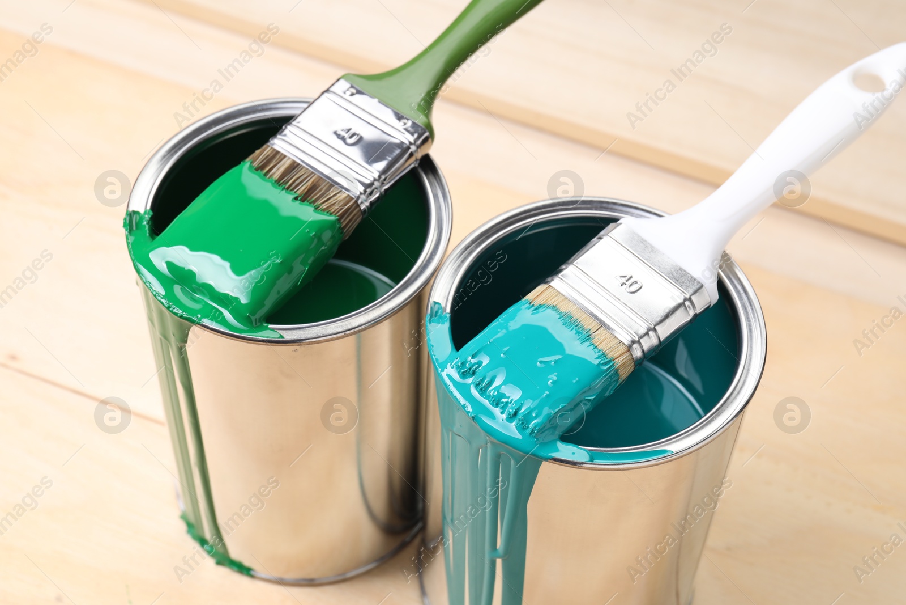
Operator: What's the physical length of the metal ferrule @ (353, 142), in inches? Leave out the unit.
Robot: 1.8
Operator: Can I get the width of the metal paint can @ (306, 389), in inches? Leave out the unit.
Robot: 3.3
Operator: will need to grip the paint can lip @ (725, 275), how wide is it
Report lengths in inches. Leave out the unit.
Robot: 3.9
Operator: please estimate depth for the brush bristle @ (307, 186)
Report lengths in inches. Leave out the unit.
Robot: 18.9
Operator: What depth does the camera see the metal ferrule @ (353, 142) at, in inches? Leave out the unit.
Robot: 19.1
